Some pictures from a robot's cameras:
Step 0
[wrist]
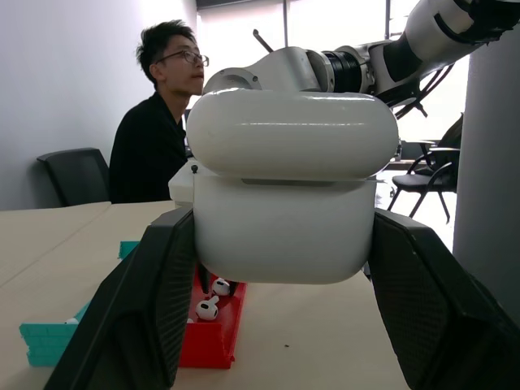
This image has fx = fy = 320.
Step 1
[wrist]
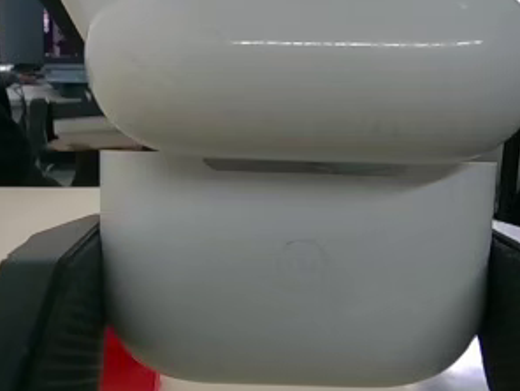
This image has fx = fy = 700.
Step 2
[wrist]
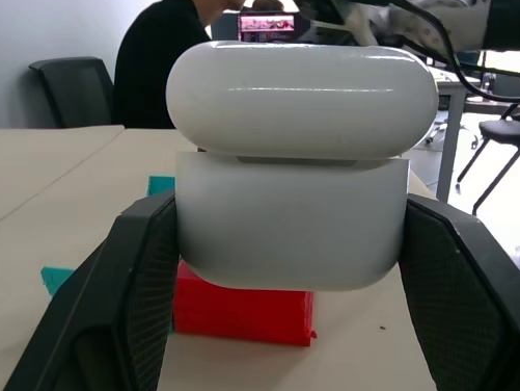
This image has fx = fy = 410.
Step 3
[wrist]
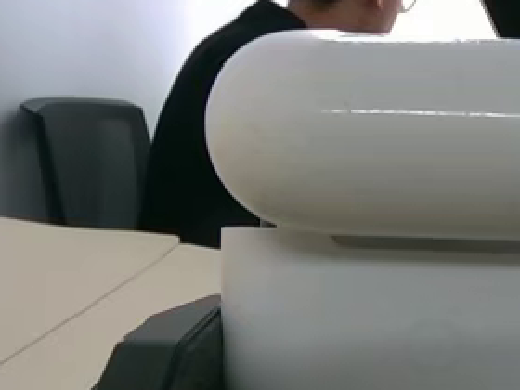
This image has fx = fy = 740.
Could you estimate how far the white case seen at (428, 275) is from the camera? ~83 mm.
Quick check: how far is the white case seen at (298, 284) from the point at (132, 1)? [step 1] ~37 mm.
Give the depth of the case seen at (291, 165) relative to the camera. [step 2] ~84 mm.
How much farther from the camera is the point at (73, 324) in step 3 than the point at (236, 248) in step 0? 483 mm.
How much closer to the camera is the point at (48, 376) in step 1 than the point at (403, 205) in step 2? 21 mm.
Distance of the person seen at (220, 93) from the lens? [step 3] ~84 mm.
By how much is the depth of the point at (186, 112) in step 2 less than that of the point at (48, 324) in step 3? 486 mm.
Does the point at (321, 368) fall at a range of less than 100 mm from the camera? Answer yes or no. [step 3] Yes.
